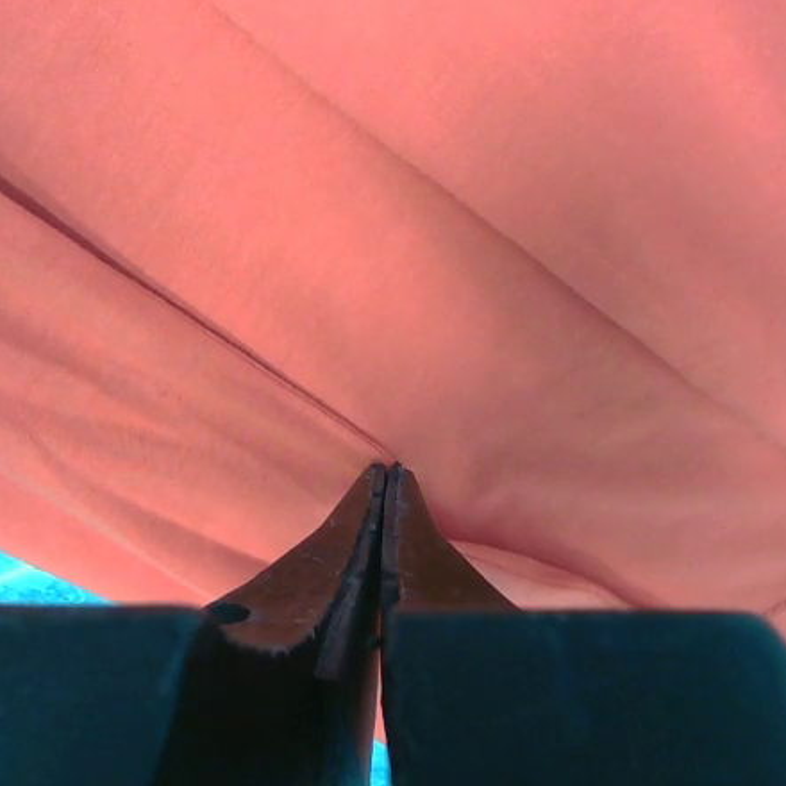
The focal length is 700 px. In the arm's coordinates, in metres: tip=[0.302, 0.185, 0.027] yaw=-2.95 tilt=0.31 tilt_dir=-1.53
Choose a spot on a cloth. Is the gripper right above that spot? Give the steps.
Cloth: at (602, 249)
Where the gripper would land: (387, 454)
Offset right in the image ≈ 0.042 m
Offset up in the image ≈ 0.048 m
Image right, in the arm's axes = (cos(yaw), sin(yaw)) = (cos(-2.95), sin(-2.95)) = (-0.982, -0.190)
Image up, in the arm's axes = (-sin(yaw), cos(yaw)) = (0.190, -0.982)
Move = offset right × image right + offset up × image up = 0.042 × (-0.982, -0.190) + 0.048 × (0.190, -0.982) = (-0.032, -0.055) m
New position = tip + move = (0.302, 0.185) + (-0.032, -0.055) = (0.270, 0.130) m
Length of the move = √((-0.032)² + (-0.055)²) = 0.064 m
Lined up (within 0.02 m)? 0.064 ≥ 0.02, so no
